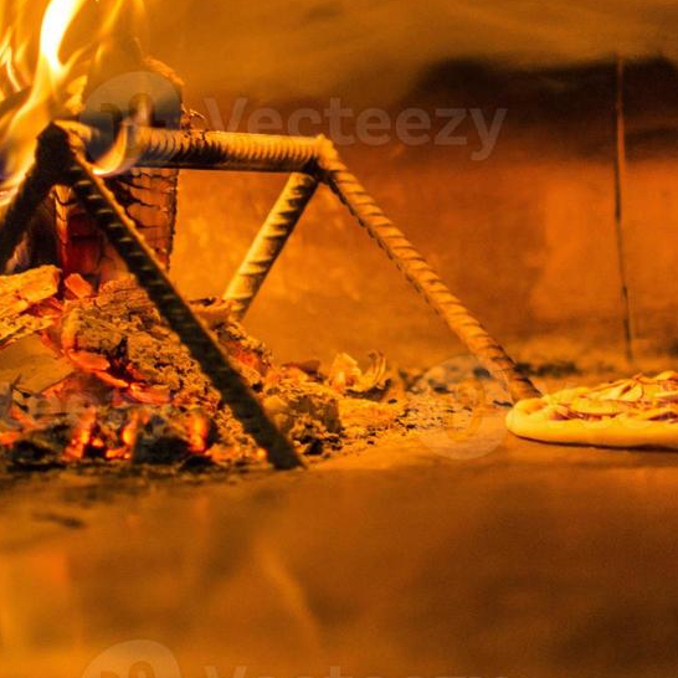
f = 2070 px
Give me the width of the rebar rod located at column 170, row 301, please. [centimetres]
1.1cm.
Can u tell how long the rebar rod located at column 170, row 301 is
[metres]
0.180m.
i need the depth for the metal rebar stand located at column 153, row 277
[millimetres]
897mm.
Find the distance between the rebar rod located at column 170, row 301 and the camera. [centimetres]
89.8cm.
